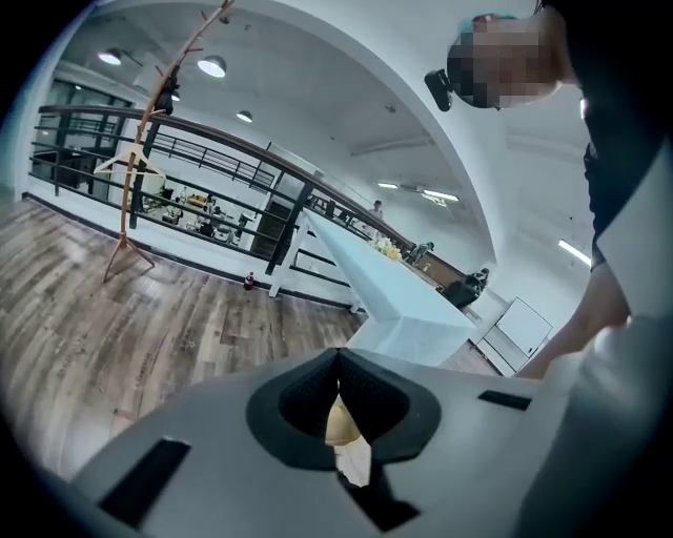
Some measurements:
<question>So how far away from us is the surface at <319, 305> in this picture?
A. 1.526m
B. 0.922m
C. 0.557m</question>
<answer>A</answer>
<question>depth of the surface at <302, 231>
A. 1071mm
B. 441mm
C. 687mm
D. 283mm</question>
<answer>A</answer>
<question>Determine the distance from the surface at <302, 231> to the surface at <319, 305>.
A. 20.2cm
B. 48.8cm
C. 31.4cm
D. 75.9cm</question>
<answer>D</answer>
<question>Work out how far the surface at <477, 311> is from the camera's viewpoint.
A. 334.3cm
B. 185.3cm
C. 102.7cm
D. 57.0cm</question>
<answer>A</answer>
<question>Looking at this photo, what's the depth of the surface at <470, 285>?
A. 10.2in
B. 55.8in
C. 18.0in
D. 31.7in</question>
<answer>B</answer>
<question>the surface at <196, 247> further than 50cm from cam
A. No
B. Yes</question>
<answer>B</answer>
